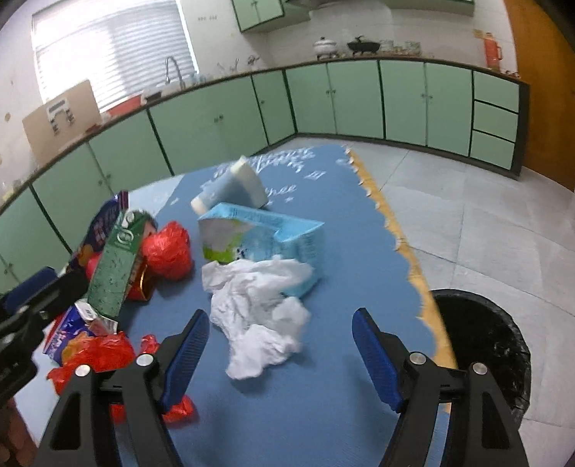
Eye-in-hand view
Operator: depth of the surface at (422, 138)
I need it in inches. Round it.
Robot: 60 in
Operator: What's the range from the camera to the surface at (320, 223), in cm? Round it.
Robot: 17 cm
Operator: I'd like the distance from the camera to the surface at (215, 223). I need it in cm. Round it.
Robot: 21 cm
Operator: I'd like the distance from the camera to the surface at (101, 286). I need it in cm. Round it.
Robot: 16 cm
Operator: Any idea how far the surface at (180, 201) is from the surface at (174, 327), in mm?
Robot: 251 mm
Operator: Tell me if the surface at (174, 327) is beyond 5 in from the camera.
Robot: Yes
